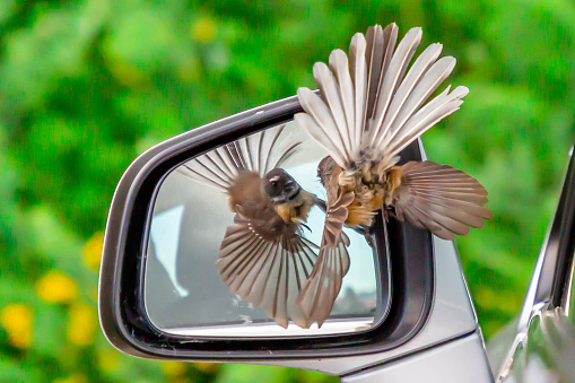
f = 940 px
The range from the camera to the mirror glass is 21.6 in.
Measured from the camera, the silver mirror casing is 21.4 in away.
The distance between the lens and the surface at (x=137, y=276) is 22.2 in.
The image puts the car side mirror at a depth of 21.8 in.
